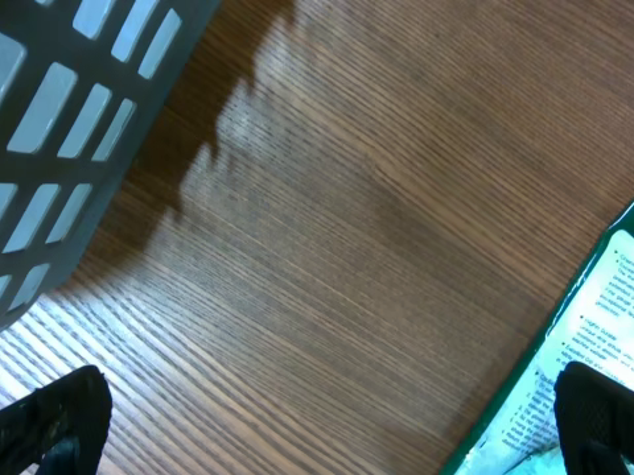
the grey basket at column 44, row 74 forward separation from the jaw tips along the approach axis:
6.2cm.
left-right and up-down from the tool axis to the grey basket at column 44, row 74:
8.4cm left, 6.1cm up.
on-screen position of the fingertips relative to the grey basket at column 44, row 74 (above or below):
Below.
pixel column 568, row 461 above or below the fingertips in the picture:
Below.
